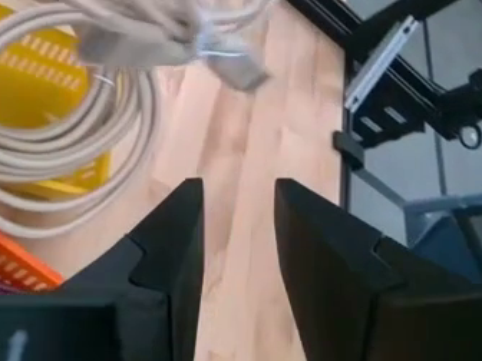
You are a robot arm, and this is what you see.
end effector lateral offset to the yellow basket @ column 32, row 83: left 0.138 meters
lens-to-yellow basket distance: 0.350 meters
